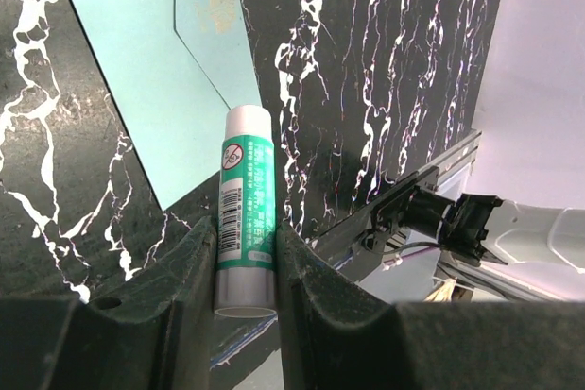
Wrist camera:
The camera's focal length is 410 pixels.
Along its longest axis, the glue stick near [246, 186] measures 2.9 inches.
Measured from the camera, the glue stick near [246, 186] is 5.3 inches away.
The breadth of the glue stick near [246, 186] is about 0.7 inches.
